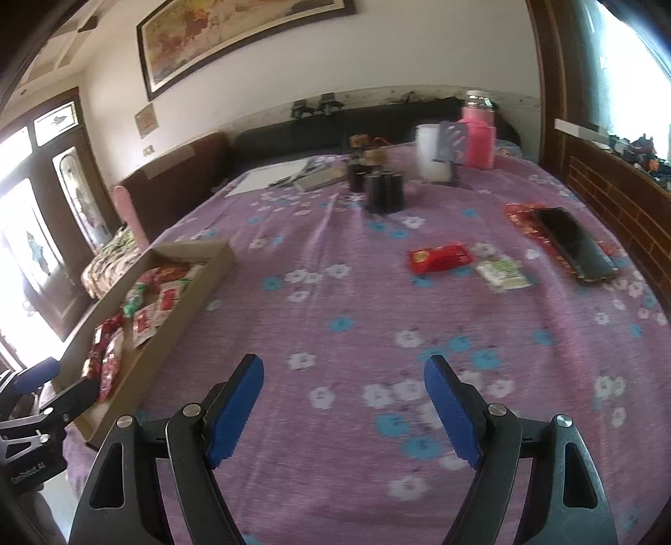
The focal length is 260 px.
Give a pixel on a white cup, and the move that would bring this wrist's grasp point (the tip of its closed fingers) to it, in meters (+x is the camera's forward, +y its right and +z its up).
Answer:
(432, 153), offset (0.274, 0.163, 0.281)

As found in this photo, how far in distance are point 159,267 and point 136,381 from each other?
0.798 feet

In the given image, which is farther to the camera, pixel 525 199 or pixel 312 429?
pixel 525 199

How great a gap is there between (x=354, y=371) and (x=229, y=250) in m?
0.235

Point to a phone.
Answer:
(573, 247)

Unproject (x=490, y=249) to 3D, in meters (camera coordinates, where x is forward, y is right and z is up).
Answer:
(0.269, 0.177, 0.046)

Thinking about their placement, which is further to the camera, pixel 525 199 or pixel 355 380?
pixel 525 199

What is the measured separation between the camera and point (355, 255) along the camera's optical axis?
304 mm

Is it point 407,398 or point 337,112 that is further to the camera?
point 337,112

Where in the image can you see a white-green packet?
(501, 273)

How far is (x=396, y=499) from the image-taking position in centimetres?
11.3

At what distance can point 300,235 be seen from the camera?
14.12 inches

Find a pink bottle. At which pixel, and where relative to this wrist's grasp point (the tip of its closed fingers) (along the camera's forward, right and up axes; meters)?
[478,134], offset (0.294, 0.290, 0.365)

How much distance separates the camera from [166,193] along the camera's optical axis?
1207 mm

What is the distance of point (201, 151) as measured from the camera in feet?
4.627

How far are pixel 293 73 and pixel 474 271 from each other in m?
1.855

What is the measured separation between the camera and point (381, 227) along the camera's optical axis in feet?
1.114

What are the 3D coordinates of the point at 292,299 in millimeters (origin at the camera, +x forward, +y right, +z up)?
(266, -52, -11)

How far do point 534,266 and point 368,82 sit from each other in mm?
1684

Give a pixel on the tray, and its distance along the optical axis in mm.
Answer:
(185, 310), 248 mm

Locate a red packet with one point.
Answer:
[438, 257]

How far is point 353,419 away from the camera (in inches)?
6.44

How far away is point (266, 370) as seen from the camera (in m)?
0.205
